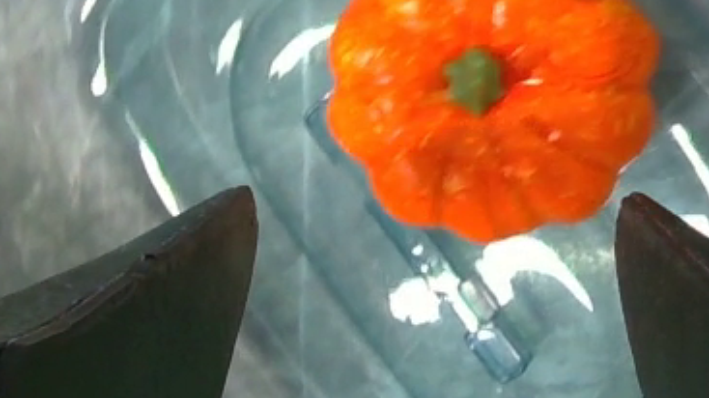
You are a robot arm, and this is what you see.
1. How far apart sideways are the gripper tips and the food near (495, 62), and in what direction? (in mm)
13mm right
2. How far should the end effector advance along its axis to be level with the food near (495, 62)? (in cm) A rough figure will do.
About 4cm
